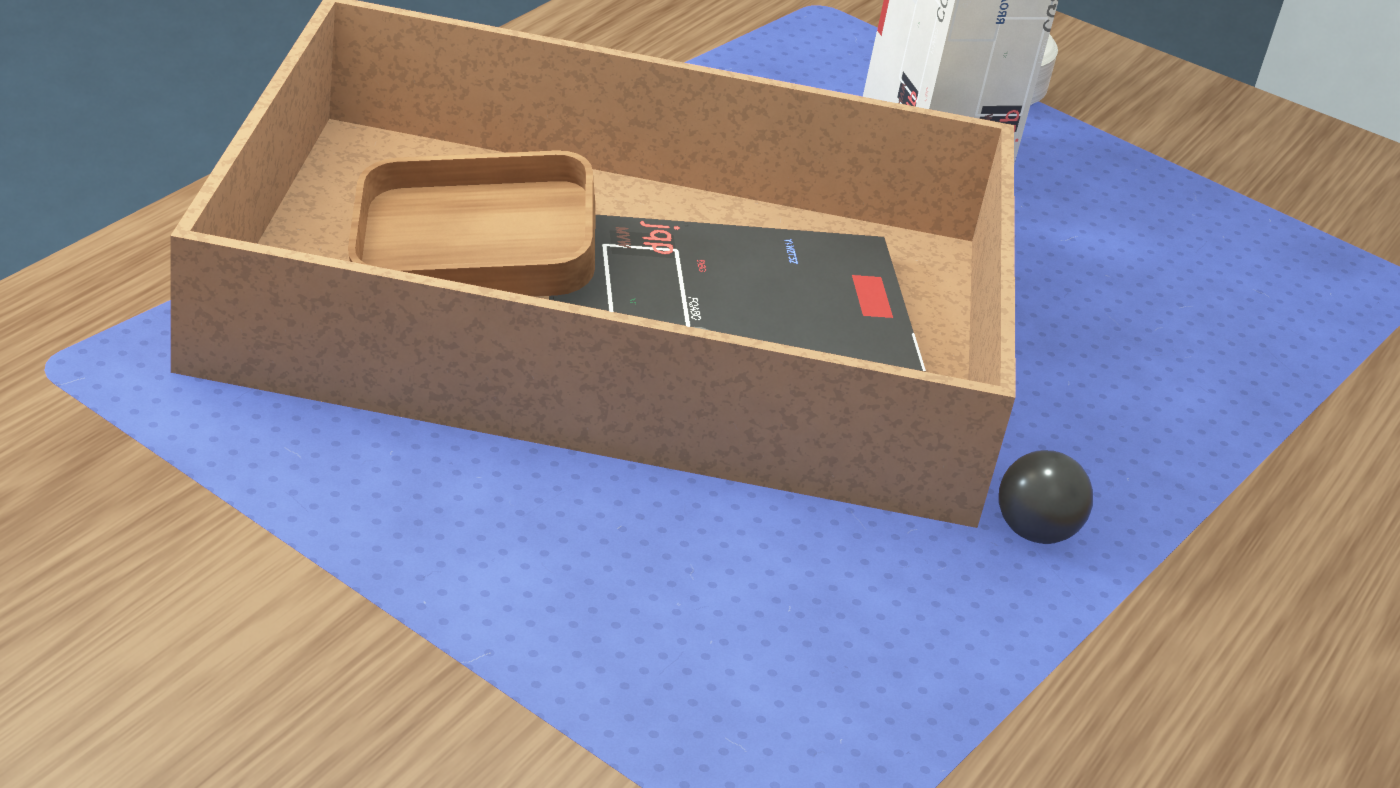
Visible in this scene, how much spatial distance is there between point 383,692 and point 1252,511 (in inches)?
17.15

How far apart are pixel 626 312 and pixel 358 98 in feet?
0.775

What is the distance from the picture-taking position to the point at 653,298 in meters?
1.048

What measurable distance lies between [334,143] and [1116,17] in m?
2.174

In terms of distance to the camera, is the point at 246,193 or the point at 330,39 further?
the point at 330,39

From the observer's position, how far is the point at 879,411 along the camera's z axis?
3.061 ft

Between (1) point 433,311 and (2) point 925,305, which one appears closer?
(1) point 433,311

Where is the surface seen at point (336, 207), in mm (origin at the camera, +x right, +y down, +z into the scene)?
(-191, -98, 1100)

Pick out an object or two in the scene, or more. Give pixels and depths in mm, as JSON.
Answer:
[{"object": "tray", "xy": [480, 219], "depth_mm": 1072}]

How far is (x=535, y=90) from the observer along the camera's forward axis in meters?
1.148

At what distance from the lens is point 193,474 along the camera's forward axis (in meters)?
0.912

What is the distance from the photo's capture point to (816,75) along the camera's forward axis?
1313mm

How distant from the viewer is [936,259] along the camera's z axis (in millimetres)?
1147

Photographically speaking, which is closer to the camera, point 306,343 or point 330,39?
point 306,343

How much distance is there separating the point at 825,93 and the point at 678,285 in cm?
15.0

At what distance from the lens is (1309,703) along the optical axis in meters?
0.899

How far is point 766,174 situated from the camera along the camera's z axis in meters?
1.160

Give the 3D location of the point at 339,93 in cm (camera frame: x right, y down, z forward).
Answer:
(-20.1, -16.7, 116.3)
